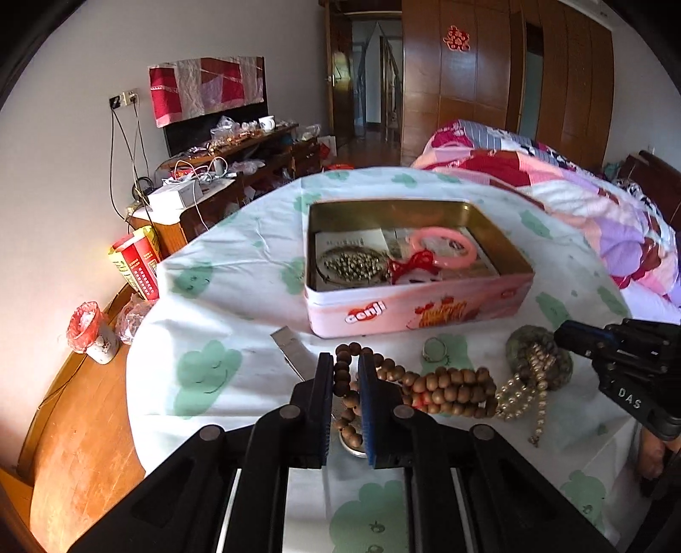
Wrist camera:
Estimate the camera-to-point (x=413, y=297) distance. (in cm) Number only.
18.1
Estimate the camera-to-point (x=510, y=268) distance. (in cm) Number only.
22.7
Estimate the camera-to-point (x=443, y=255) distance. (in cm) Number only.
27.8
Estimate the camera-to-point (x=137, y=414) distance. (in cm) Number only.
14.7
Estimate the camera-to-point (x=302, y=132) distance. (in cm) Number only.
165.0
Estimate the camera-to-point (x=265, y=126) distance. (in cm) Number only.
126.3
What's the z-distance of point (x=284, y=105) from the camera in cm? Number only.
183.7
